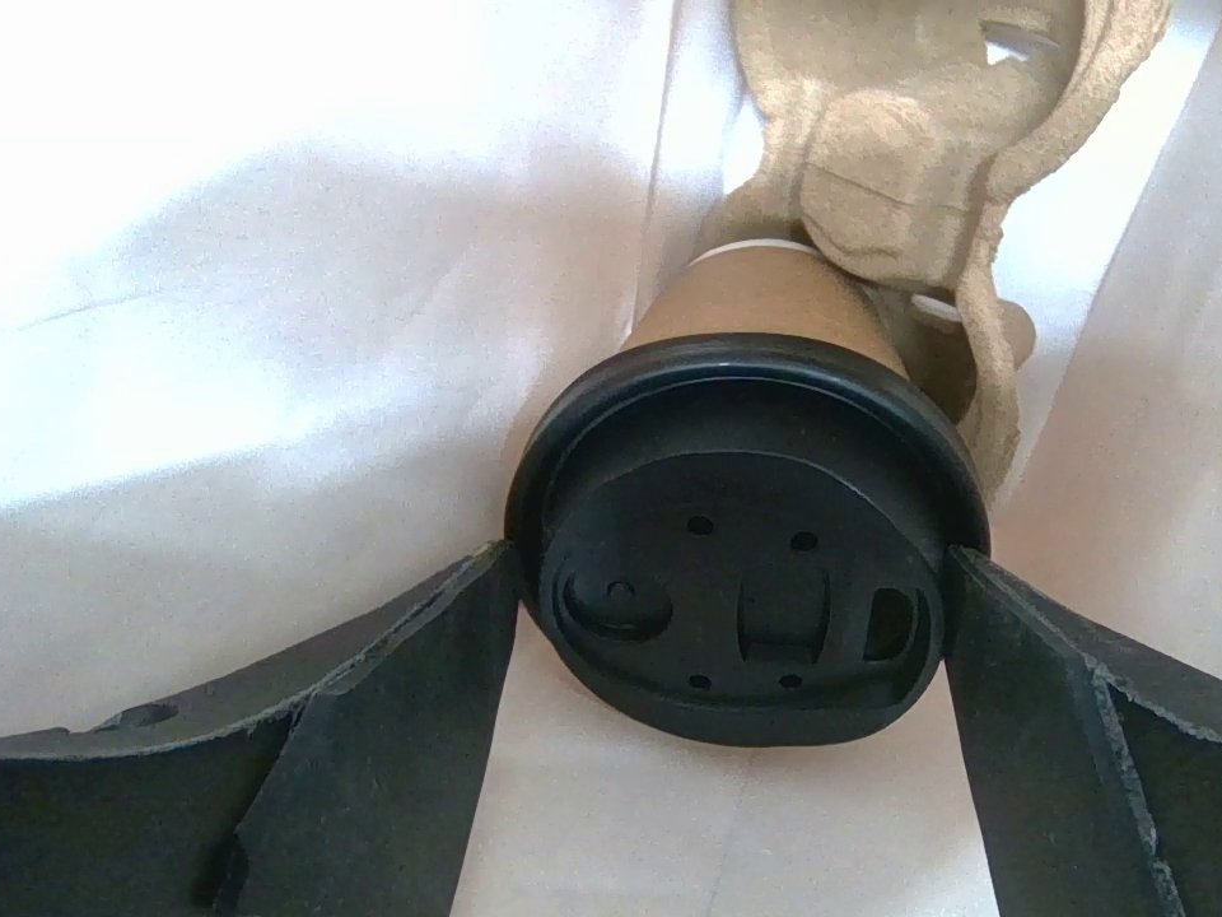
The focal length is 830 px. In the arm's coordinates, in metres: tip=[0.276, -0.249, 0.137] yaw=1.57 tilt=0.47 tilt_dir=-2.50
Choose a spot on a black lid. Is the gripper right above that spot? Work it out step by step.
Black lid: at (747, 498)
Where the gripper would land: (729, 571)
Error right in the image ≈ 0.006 m
Error up in the image ≈ 0.023 m
Image right, in the arm's axes = (cos(yaw), sin(yaw)) = (cos(1.57), sin(1.57)) = (0.001, 1.000)
Image up, in the arm's axes = (-sin(yaw), cos(yaw)) = (-1.000, 0.001)
Move = error right · image right + error up · image up = 0.006 · (0.001, 1.000) + 0.023 · (-1.000, 0.001) = (-0.023, 0.006) m
Target = tip + move = (0.276, -0.249) + (-0.023, 0.006) = (0.253, -0.243) m
Distance to move = √((-0.023)² + 0.006²) = 0.024 m
Lined up (within 0.02 m)? 0.024 ≥ 0.02, so no
